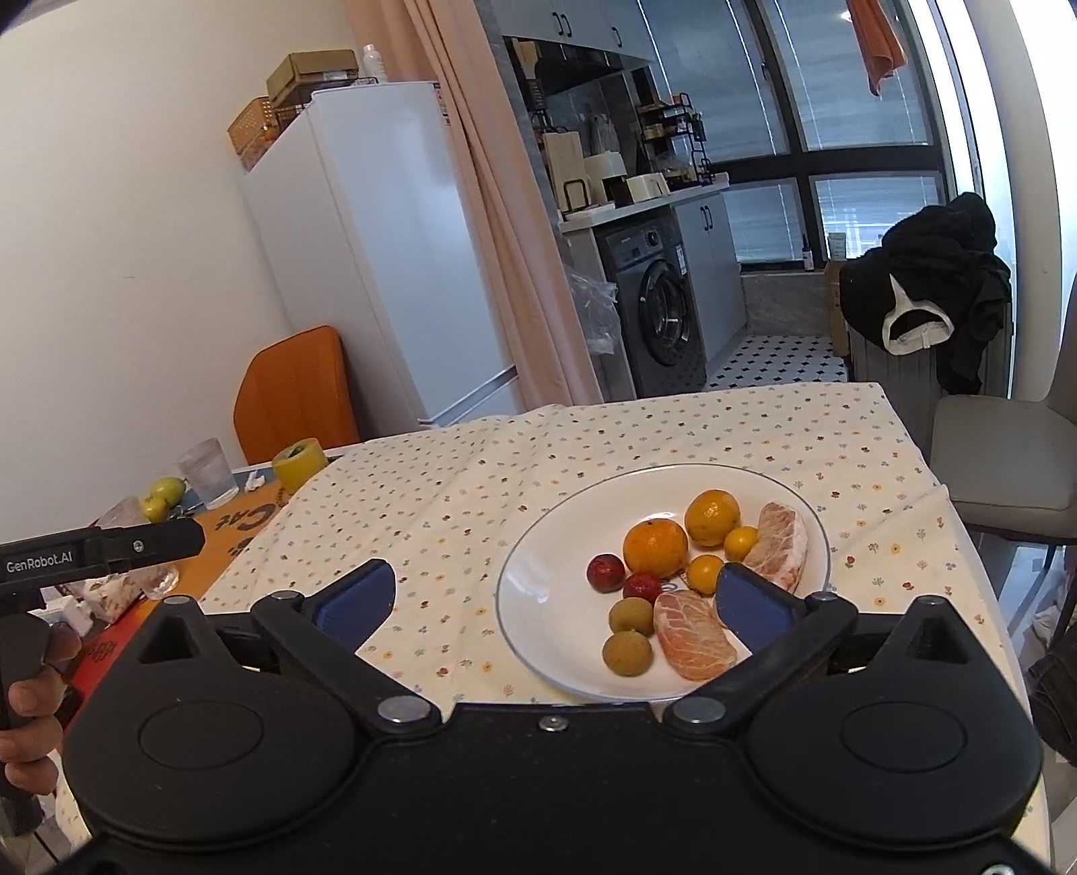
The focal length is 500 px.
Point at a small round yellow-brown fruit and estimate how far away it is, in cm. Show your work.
Location: (633, 615)
Edge pixels: (608, 616), (653, 616)
Span in the image = 653 - 608 = 45 px
Real span ≈ 2.6 cm
Depth = focal length · real span / span in the image = 500 · 2.6 / 45 = 28.9 cm
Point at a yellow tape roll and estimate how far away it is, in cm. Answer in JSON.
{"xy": [297, 463], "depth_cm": 62.8}
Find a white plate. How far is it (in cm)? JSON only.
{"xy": [551, 615], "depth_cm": 30.8}
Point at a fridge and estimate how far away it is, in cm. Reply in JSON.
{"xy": [357, 198], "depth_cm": 95.1}
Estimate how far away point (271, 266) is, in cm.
125.6
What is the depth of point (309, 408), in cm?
120.6
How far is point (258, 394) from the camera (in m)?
1.26
